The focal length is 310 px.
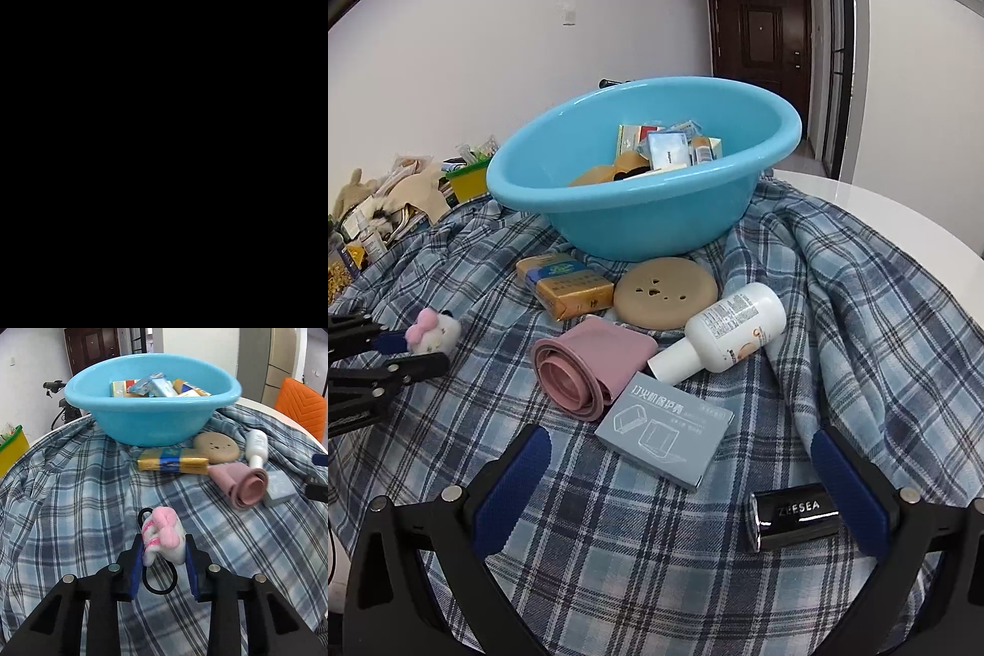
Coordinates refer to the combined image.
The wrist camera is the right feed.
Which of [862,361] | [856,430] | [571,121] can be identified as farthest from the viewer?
[571,121]

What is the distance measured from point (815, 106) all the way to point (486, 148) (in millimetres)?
3638

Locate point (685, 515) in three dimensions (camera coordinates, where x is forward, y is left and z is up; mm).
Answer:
(143, -14, -100)

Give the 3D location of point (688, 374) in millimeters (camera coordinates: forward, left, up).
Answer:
(188, -20, -29)

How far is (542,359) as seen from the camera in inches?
7.13

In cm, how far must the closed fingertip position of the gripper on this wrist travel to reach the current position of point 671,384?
6.2

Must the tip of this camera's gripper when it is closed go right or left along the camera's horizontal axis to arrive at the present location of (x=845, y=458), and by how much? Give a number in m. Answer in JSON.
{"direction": "right", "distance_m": 0.046}

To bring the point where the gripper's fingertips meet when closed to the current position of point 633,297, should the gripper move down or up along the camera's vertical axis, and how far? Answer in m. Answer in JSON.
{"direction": "up", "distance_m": 0.065}

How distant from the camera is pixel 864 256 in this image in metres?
0.229

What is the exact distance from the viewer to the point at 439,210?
1.647 ft

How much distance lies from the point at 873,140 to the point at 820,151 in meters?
1.928

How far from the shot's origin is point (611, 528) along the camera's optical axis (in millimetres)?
142

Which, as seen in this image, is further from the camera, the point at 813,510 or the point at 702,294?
the point at 702,294

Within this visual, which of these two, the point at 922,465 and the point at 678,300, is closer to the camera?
the point at 922,465

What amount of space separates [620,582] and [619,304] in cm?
18.9

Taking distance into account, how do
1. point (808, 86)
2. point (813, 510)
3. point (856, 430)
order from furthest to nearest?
point (808, 86) > point (856, 430) > point (813, 510)

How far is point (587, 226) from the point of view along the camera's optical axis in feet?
0.760

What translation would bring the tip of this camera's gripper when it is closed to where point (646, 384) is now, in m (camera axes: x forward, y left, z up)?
(0.051, 0.016, 0.008)

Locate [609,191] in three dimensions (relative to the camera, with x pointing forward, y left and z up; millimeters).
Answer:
(171, 29, 81)

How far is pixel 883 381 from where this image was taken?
0.170 m

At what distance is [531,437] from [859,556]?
0.568 ft

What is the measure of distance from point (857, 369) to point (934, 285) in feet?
0.500

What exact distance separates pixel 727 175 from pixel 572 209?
9.9cm

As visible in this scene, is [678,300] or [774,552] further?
[678,300]

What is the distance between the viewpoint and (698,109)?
324 millimetres

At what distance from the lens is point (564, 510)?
15.0 cm

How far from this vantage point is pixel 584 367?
0.519 ft
